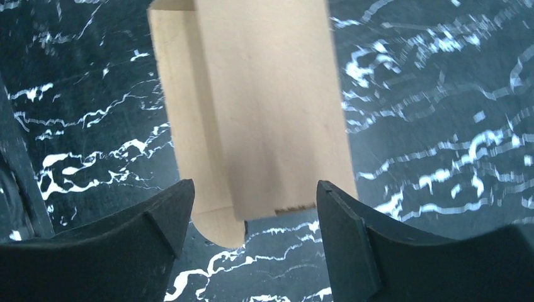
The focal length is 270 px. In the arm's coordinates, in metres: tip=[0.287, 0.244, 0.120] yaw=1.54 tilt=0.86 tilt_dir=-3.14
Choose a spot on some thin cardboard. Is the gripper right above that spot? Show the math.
Thin cardboard: pixel (247, 69)
Going straight down, the gripper lands at: (258, 176)
Offset right in the picture: about -0.006 m
Offset up in the picture: about 0.076 m
Picture right, in the arm's axes = (cos(yaw), sin(yaw)) = (cos(1.54), sin(1.54)) = (0.031, 1.000)
Picture up, in the arm's axes = (-sin(yaw), cos(yaw)) = (-1.000, 0.031)
Move = offset right * picture right + offset up * picture up = -0.006 * (0.031, 1.000) + 0.076 * (-1.000, 0.031) = (-0.076, -0.004) m
New position = tip + move = (0.287, 0.244) + (-0.076, -0.004) = (0.211, 0.240) m
Length of the move = sqrt((-0.076)^2 + (-0.004)^2) = 0.076 m
Lined up (within 0.02 m)? 0.076 >= 0.02, so no
